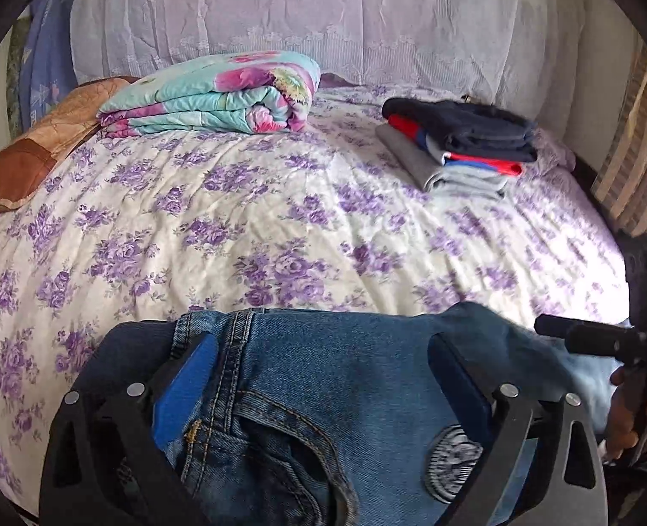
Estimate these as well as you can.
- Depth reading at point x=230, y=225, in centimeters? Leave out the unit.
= 22.8
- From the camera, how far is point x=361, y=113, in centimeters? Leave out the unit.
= 57.5
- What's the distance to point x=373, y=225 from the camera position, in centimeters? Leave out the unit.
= 27.1
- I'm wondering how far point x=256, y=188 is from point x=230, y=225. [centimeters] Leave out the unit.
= 6.4
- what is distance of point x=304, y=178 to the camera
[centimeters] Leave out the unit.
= 29.3
